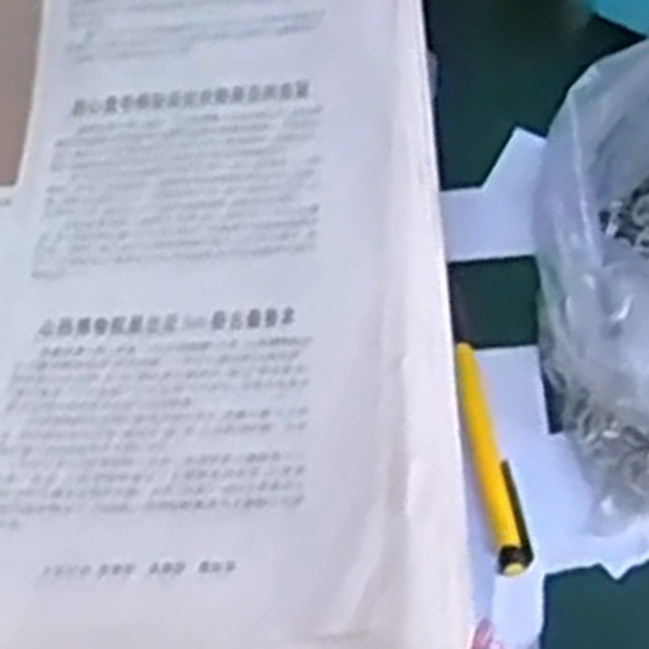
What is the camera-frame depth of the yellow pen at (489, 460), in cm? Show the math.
Edges: (461, 342), (518, 576)
True size across the view ≈ 8.4 cm
Apparent size = √((518 − 461)² + (576 − 342)²) = 241 px
Focal length ≈ 1340 px
Depth = focal length × true size ÷ apparent size = 1340 × 8.4 ÷ 241 = 46.7 cm
